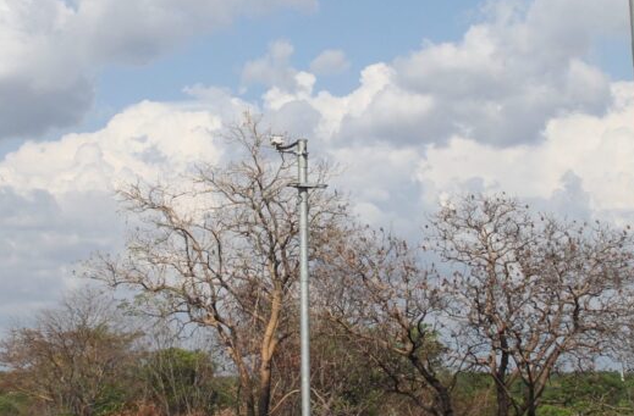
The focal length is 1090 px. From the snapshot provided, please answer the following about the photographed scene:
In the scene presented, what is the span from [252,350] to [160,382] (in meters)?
19.5

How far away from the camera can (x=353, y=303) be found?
25270mm

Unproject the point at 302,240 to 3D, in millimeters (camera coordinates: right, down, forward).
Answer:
(-231, 494, 16297)

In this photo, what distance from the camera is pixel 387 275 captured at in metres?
24.8

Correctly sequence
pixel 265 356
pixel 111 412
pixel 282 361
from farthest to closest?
1. pixel 111 412
2. pixel 282 361
3. pixel 265 356

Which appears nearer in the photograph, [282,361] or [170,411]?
[282,361]

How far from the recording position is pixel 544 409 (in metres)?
39.2

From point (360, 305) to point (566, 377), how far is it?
4.65 m

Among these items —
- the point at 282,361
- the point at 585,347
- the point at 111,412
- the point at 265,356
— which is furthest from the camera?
the point at 111,412

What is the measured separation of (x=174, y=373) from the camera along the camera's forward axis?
52052mm

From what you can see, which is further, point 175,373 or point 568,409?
point 175,373

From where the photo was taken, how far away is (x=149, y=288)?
29.2 metres

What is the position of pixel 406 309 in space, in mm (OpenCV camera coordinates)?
(1929, 2236, 24415)

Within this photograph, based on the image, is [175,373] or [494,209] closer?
[494,209]

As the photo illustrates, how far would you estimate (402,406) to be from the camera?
35.6m

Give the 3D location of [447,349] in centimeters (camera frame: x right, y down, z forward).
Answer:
(285, 314, 2464)

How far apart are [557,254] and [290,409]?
1588 centimetres

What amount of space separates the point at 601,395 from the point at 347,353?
5.83m

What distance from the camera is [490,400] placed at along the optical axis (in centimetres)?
3207

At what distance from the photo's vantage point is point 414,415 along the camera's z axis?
35019 millimetres

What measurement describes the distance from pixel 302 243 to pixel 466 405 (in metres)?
21.1

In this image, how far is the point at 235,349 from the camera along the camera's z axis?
2955 cm

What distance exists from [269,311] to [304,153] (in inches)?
513
